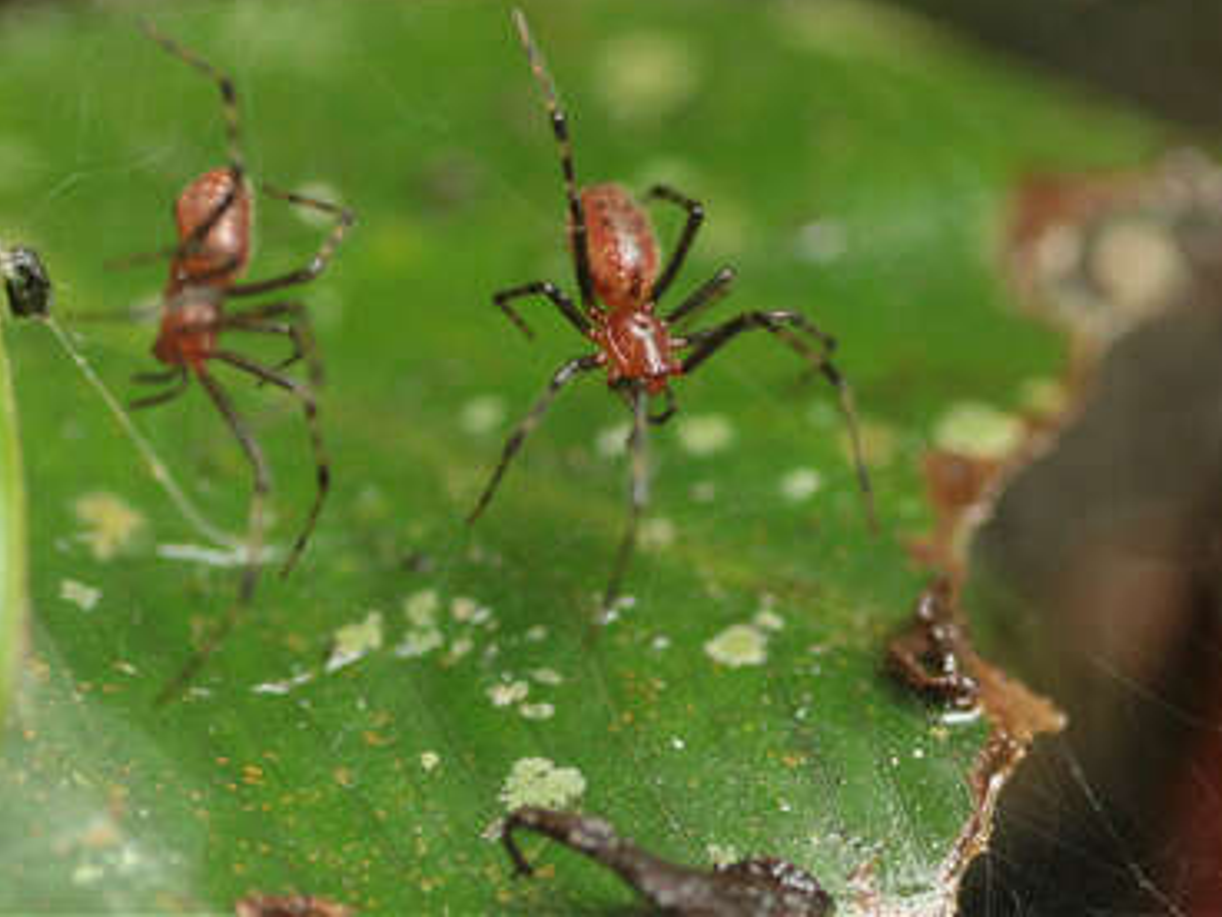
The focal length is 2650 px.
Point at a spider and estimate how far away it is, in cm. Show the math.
Location: (210, 317)
Opposite edges: (197, 669), (217, 71)
Apparent size = √((217 - 197)² + (669 - 71)²) = 598 px
Real size ≈ 1.2 cm
Depth = focal length × real size / apparent size = 2650 × 1.2 / 598 = 5.3 cm
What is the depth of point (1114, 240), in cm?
7.3
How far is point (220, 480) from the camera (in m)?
0.056
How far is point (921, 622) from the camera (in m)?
0.054
